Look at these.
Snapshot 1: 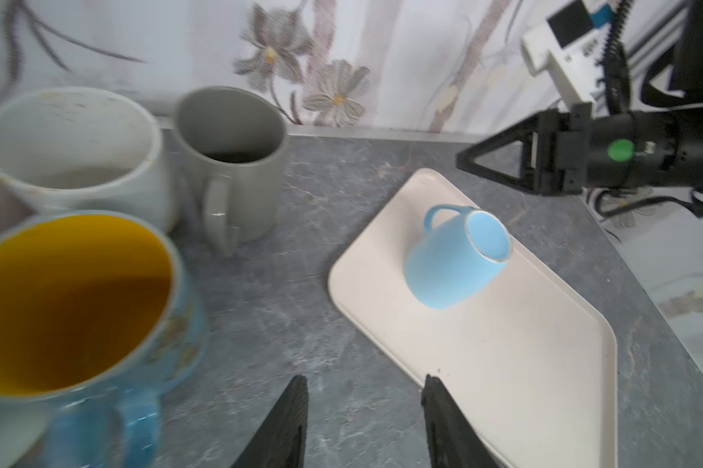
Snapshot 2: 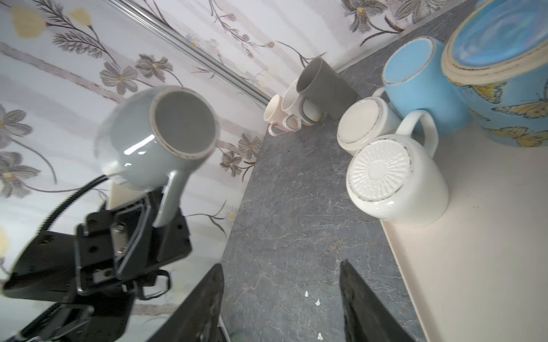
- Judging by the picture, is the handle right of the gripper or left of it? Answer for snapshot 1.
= left
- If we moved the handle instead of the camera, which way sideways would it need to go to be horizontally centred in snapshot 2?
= left
